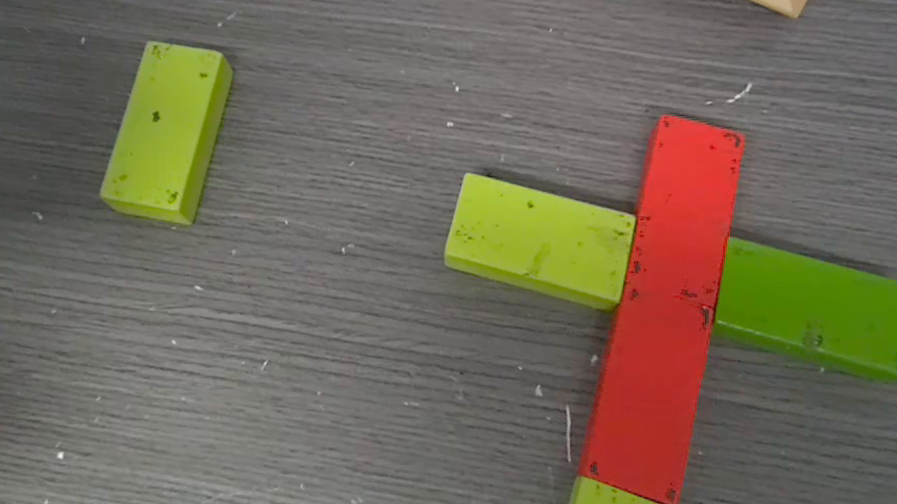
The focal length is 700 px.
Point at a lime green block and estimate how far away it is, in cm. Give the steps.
Location: (158, 162)
Endpoints: (145, 215), (189, 48)
Size in the image = √((189 - 145)² + (215 - 48)²) = 173 px
True size ≈ 6.1 cm
Distance from the camera = focal length × true size / size in the image = 700 × 6.1 / 173 = 24.7 cm
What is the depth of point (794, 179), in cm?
24.5
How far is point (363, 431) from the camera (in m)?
0.230
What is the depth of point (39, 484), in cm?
23.1
